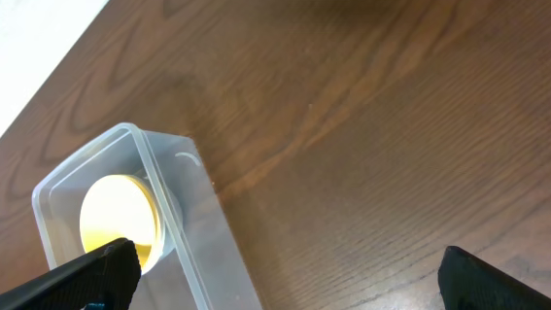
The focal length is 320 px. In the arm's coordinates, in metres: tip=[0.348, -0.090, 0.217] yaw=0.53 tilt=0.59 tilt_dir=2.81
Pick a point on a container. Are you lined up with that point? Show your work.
Container: pixel (195, 294)
Spot straight below the gripper: (379, 191)
Offset right in the picture ≈ -0.142 m
Offset up in the picture ≈ -0.088 m
Picture right, in the arm's axes = (cos(yaw), sin(yaw)) = (cos(0.53), sin(0.53)) = (0.863, 0.506)
Picture up, in the arm's axes = (-sin(yaw), cos(yaw)) = (-0.506, 0.863)
Move = offset right × picture right + offset up × picture up = -0.142 × (0.863, 0.506) + (-0.088) × (-0.506, 0.863) = (-0.078, -0.148) m
Goal = tip + move = (0.348, -0.090) + (-0.078, -0.148) = (0.270, -0.238) m
Length of the move = √((-0.078)² + (-0.148)²) = 0.167 m
Lined up (within 0.02 m)? 0.167 ≥ 0.02, so no
